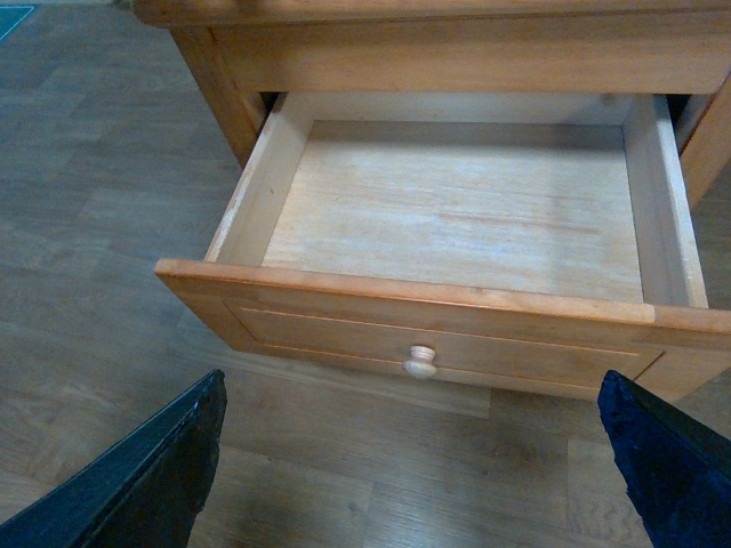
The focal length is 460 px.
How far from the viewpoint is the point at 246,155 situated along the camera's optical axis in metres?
0.471

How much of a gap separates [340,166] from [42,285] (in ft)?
2.403

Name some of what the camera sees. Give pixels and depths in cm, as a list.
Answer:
- drawer (457, 217): 42.0 cm

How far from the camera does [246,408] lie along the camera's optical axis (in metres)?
0.680

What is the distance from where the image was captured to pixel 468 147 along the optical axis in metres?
0.457

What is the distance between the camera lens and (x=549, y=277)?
37.6 cm

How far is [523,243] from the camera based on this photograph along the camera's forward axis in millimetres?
397

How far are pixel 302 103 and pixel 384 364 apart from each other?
282 mm

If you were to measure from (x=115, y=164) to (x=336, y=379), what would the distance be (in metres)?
0.750

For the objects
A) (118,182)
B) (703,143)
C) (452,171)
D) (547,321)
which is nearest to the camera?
(547,321)

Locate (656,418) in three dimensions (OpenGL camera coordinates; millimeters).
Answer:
(52, -25, -80)

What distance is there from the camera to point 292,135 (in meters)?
0.458

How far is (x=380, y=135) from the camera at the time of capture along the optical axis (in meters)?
0.482

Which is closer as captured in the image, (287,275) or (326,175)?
(287,275)

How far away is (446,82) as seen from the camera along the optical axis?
1.175 ft

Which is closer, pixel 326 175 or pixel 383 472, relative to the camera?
pixel 326 175

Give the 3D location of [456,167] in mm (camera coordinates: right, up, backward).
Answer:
(89, 111, -448)

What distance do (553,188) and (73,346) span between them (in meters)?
0.802
